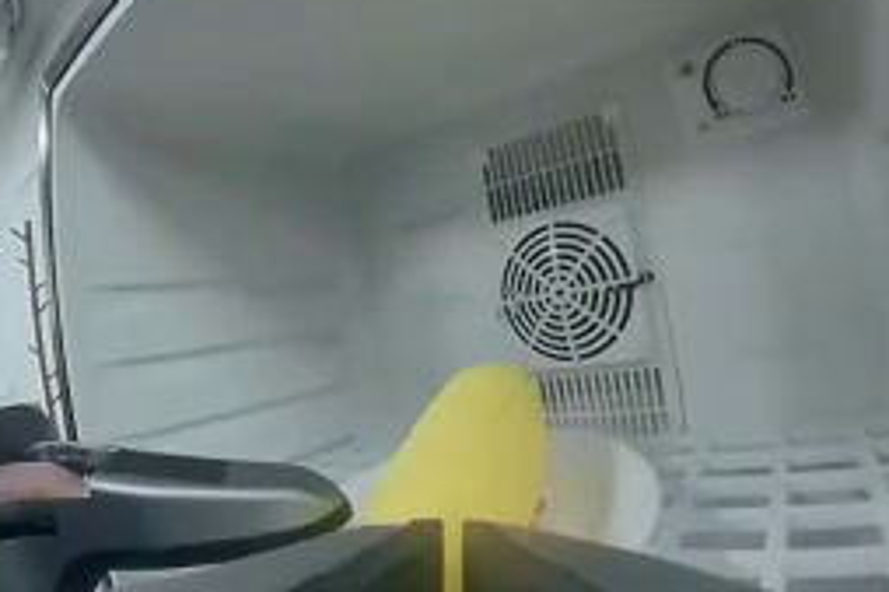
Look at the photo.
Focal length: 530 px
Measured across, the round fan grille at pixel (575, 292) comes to 3.2 inches.
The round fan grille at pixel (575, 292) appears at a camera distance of 11.6 inches.
